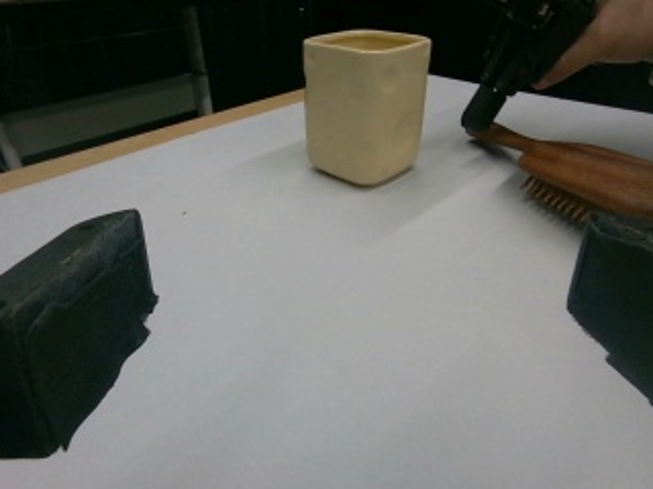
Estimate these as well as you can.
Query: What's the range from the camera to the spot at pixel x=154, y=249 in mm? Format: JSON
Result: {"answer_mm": 302}
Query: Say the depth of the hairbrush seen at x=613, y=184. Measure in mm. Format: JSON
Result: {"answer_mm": 290}
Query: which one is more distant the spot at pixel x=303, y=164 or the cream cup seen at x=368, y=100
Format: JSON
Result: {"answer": "spot at pixel x=303, y=164"}
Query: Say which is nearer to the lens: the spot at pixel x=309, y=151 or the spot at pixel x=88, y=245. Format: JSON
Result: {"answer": "spot at pixel x=88, y=245"}
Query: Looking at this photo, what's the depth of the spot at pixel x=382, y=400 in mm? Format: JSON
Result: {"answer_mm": 201}
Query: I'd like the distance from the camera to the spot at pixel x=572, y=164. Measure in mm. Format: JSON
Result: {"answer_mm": 321}
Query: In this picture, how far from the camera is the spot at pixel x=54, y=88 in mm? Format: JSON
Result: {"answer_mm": 1752}
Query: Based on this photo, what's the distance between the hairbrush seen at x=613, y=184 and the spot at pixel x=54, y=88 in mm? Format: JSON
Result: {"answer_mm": 2021}
